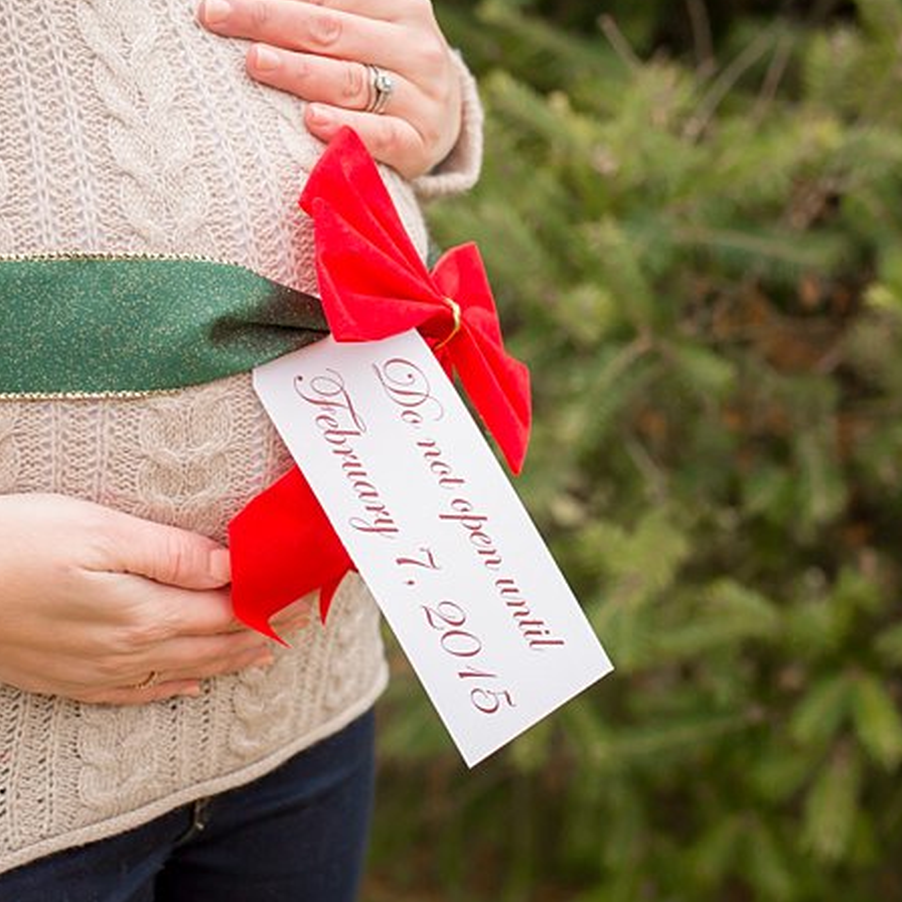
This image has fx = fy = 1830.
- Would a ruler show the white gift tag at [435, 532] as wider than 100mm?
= no
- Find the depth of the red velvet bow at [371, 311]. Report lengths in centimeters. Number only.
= 75
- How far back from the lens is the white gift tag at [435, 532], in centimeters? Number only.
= 76
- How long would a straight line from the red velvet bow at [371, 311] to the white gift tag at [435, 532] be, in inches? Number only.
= 4
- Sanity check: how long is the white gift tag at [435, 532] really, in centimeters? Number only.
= 18
